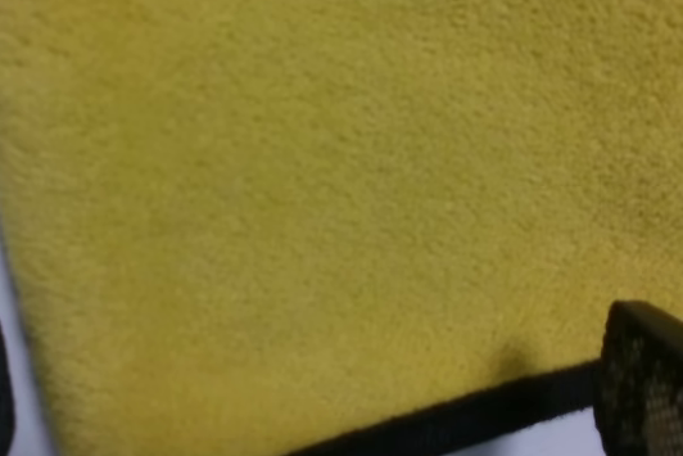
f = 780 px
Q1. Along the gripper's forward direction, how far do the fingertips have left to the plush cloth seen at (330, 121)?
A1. 0.02 metres

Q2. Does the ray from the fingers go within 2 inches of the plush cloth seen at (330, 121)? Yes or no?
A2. Yes

